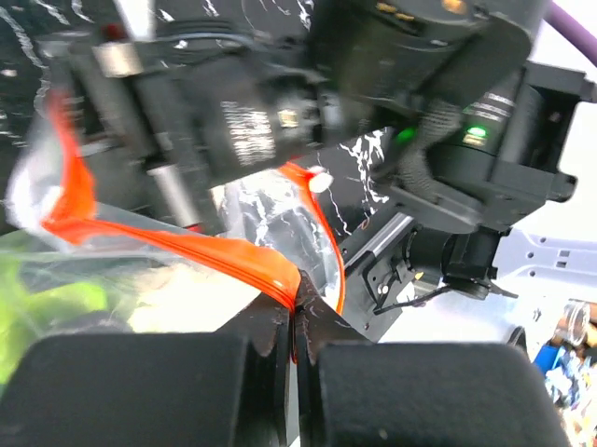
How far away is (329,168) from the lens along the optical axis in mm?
420

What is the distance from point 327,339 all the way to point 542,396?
4.9cm

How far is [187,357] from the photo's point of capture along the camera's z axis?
0.032 m

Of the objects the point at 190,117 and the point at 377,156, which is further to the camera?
the point at 377,156

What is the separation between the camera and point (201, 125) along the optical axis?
0.138 metres

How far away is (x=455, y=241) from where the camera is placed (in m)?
0.449

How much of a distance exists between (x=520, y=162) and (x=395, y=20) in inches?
3.77

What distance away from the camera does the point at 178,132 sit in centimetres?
13.2

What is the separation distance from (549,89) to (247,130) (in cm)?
13.2

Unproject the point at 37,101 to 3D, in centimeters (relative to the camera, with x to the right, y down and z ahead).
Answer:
(-18.6, -8.9, 25.5)

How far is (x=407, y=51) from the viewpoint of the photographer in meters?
0.108

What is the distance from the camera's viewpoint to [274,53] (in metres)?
0.145

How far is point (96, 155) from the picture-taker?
0.467 feet

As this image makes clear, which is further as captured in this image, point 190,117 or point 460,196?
point 460,196

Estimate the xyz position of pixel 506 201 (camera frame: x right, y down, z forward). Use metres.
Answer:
(0.091, -0.011, 0.160)

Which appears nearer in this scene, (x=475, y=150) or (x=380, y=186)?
(x=475, y=150)

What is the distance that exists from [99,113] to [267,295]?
95 millimetres

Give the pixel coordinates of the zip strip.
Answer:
(215, 253)
